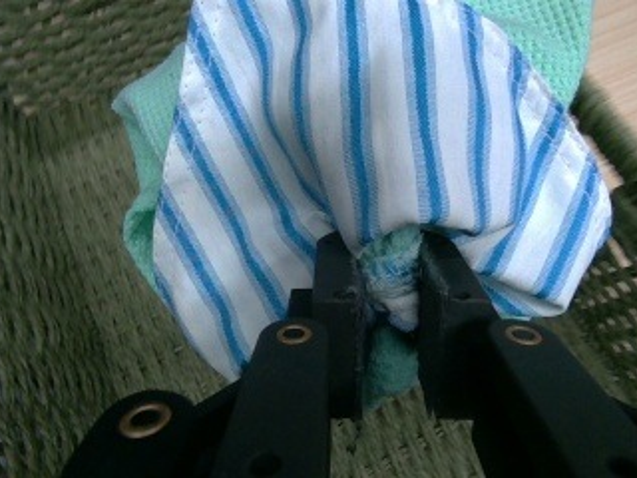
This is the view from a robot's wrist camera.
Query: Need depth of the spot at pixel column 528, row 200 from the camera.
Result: 92 millimeters
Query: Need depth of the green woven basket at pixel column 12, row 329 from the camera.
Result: 197 millimeters
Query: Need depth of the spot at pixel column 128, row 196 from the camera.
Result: 286 millimeters
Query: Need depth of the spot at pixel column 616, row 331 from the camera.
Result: 214 millimeters
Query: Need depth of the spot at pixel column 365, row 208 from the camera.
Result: 88 millimeters
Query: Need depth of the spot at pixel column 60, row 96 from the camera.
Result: 302 millimeters
